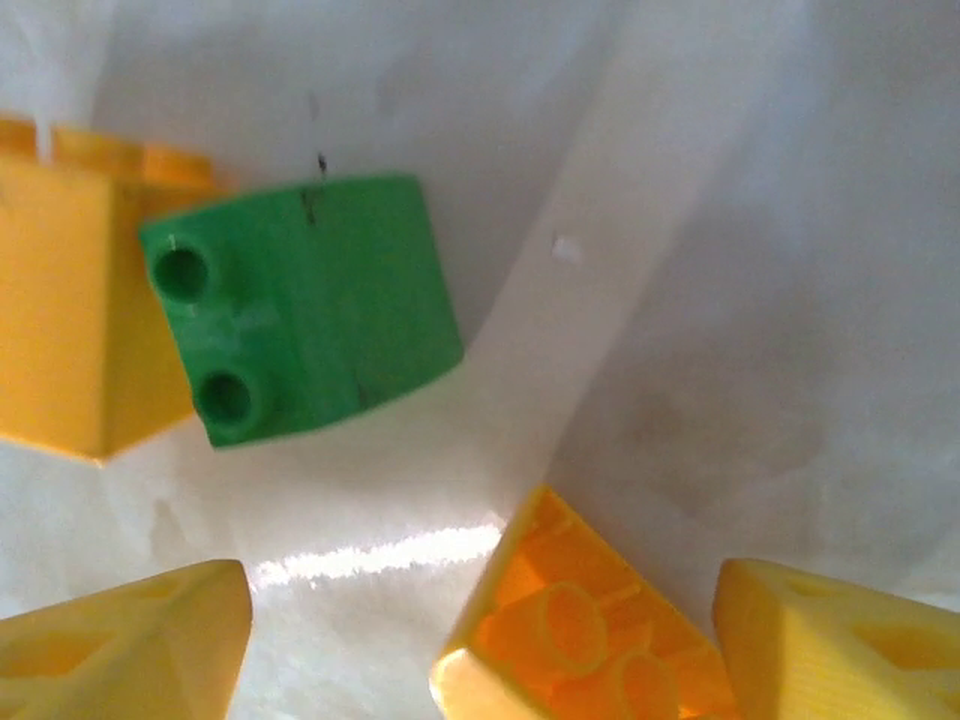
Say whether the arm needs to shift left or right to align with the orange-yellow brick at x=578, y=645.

right

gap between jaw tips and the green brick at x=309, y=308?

~51 millimeters

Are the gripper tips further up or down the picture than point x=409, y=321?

down

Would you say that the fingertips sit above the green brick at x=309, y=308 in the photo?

no

